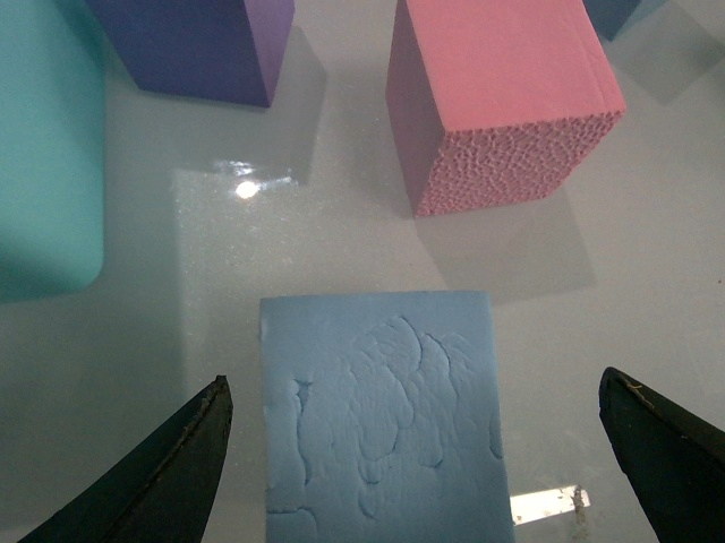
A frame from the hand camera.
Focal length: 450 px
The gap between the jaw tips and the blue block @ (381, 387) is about 9 millimeters.
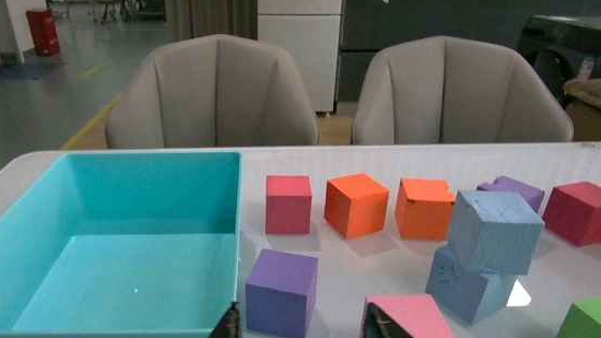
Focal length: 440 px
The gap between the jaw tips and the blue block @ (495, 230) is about 354 millimeters.
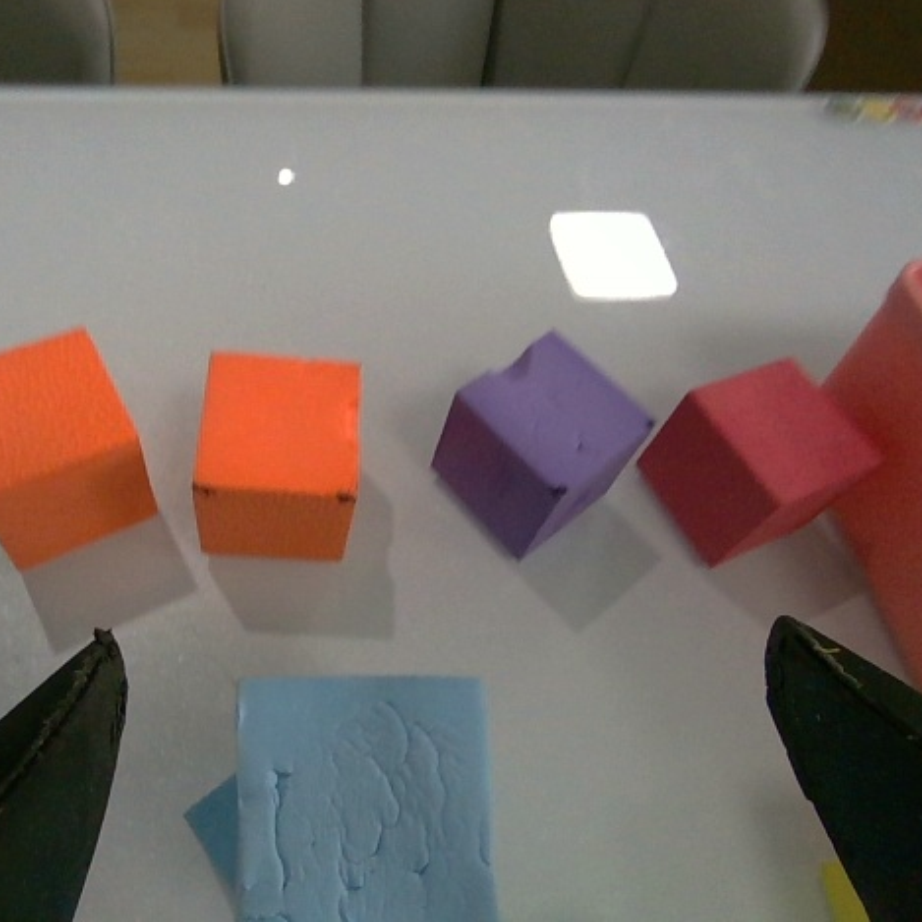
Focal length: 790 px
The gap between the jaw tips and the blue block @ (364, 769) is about 86 millimeters.
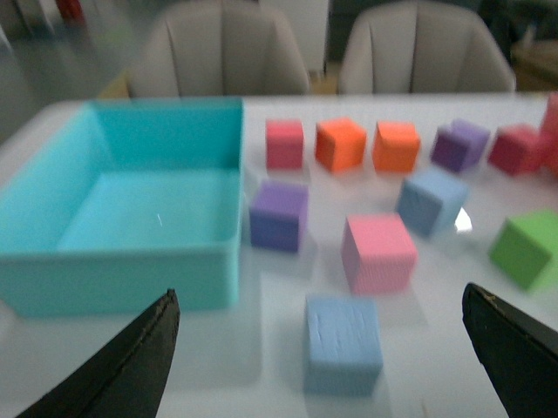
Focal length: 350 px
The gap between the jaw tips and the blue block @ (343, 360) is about 183 millimeters.
